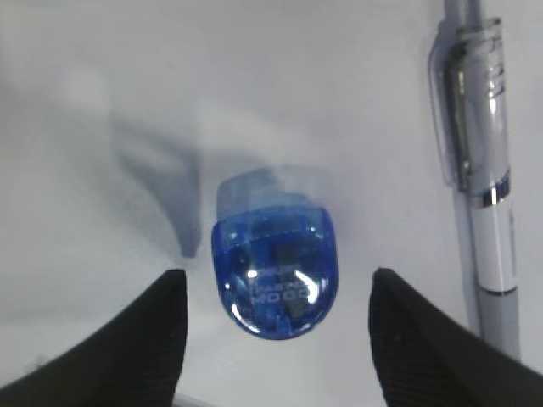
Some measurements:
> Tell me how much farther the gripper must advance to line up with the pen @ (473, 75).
About 1.4 cm along the axis.
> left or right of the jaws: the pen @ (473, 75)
Looks like right.
